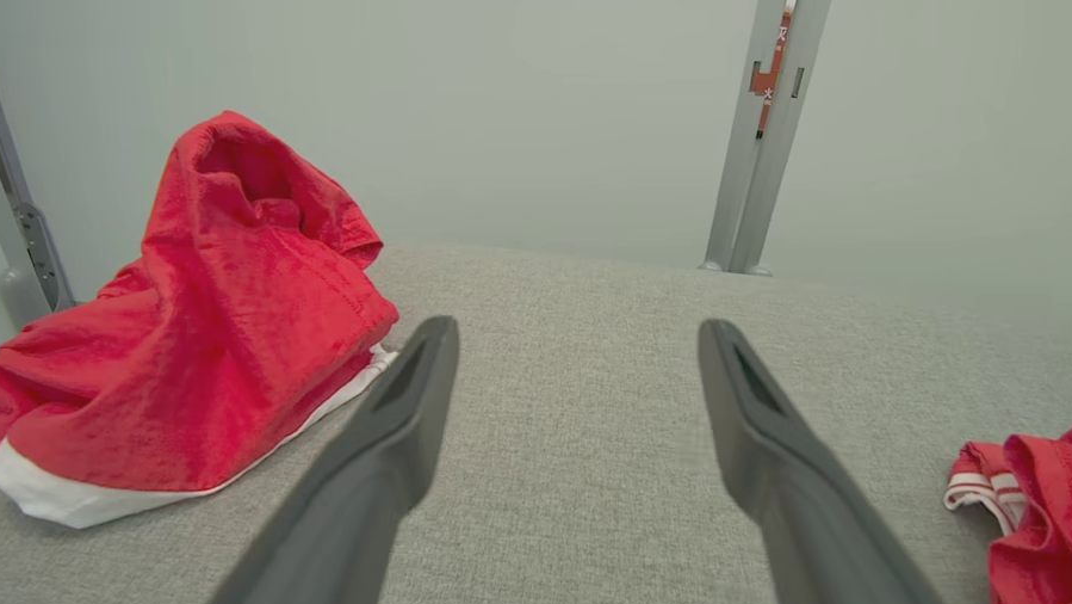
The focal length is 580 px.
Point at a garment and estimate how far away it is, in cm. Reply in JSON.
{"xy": [149, 388], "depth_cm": 22.7}
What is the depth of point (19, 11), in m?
0.693
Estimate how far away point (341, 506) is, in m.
0.069
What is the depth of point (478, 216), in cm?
79.6
